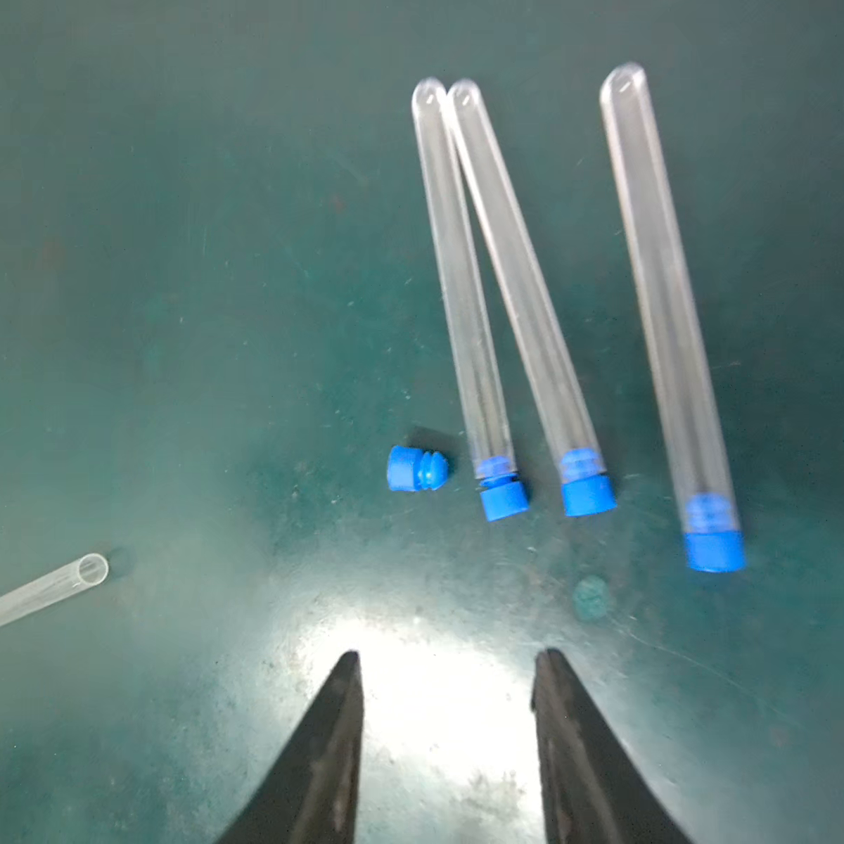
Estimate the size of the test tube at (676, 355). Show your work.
Actual size: about 16.5 cm
Opposite edges: (619, 67), (719, 571)
Size in pixels = sqrt((719 - 619)^2 + (571 - 67)^2) = 514 px
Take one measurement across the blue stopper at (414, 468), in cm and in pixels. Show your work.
Actual size: about 2.3 cm
Opposite edges: (387, 468), (448, 468)
Size in pixels = 448 - 387 = 61 px
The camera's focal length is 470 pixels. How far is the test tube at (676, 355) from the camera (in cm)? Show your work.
Distance from the camera = focal length * actual size / size in pixels = 470 * 16.5 / 514 = 15.1 cm
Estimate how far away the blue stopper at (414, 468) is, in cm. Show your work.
Distance from the camera = focal length * actual size / size in pixels = 470 * 2.3 / 61 = 17.7 cm
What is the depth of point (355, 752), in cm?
9.3
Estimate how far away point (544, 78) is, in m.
0.183
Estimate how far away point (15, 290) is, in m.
0.295
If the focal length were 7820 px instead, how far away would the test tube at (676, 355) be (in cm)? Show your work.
Distance from the camera = focal length * actual size / size in pixels = 7820 * 16.5 / 514 = 251.0 cm
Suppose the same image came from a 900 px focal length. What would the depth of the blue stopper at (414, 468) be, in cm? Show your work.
Distance from the camera = focal length * actual size / size in pixels = 900 * 2.3 / 61 = 33.9 cm
